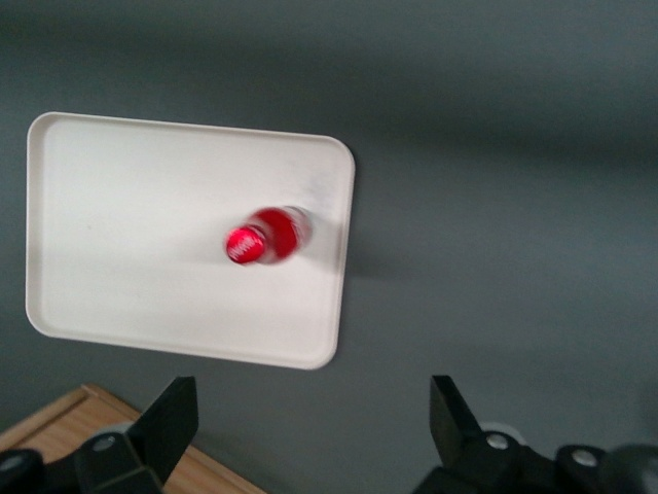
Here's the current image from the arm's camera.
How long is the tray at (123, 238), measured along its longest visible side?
381 mm
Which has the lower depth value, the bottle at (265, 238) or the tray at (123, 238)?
The bottle
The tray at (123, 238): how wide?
269 mm
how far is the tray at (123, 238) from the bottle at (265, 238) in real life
258 mm
